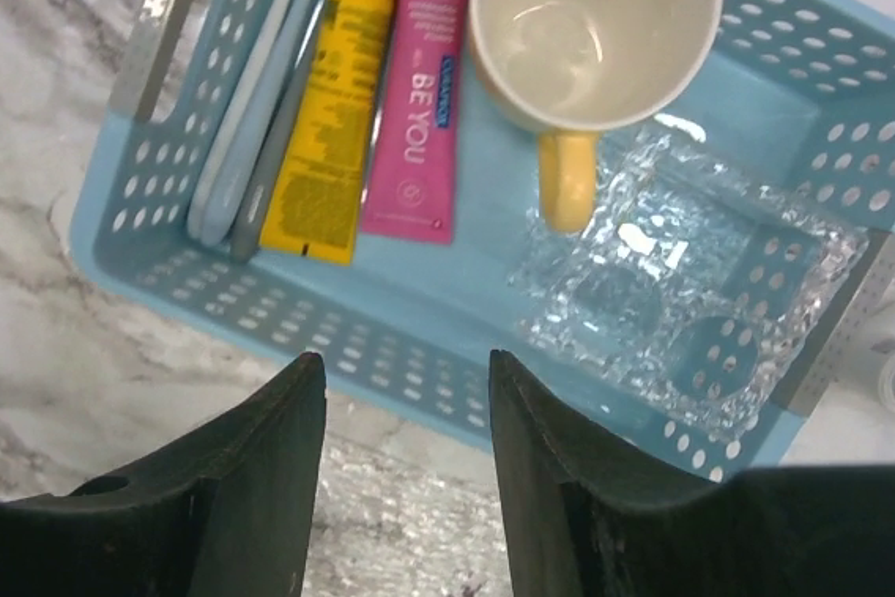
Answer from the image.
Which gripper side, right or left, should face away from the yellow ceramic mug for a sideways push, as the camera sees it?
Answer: Left.
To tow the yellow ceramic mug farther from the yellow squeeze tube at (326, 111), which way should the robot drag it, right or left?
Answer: Right.
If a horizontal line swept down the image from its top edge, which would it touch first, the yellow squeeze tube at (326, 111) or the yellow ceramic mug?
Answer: The yellow ceramic mug.
